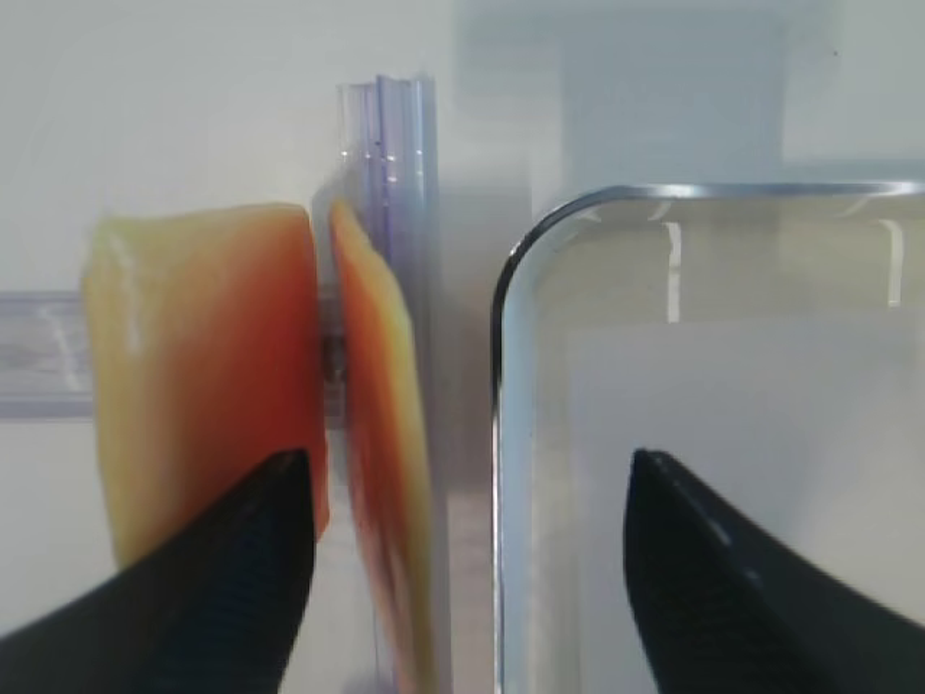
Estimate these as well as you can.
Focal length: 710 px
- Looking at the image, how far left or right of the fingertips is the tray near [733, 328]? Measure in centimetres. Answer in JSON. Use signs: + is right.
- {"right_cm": 6.8}
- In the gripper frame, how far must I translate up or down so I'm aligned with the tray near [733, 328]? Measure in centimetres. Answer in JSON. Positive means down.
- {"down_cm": -0.1}
